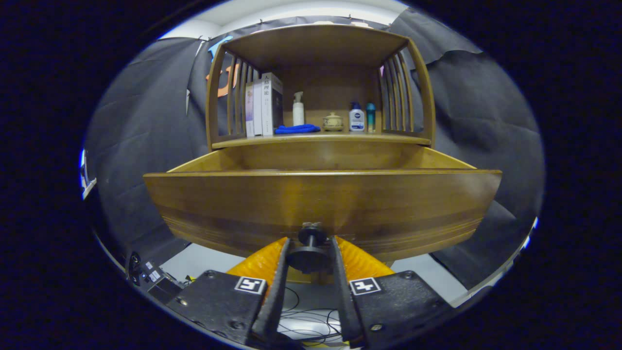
Please compare the spot at pixel [367, 127] and the spot at pixel [387, 259] and say which is nearer to the camera.
Answer: the spot at pixel [387, 259]
In this photo, does the spot at pixel [377, 213] lie less than 29 centimeters from the point the shot was taken from?
Answer: yes
what depth is the spot at pixel [409, 200] at
I need it in cm. Round it.
Answer: 12 centimeters
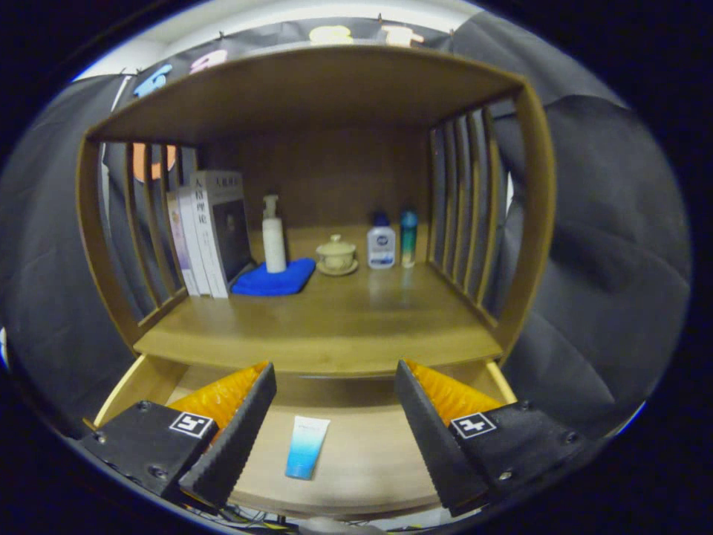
Please compare the spot at pixel [496, 188] and the spot at pixel [241, 154] and say which is nearer to the camera.
Answer: the spot at pixel [496, 188]
In this photo, does the spot at pixel [187, 193] lie less than 20 centimeters from the point the shot was taken from?
Answer: no
what depth is the spot at pixel [330, 299] at
I need it in cm. Round it.
Answer: 40 centimeters
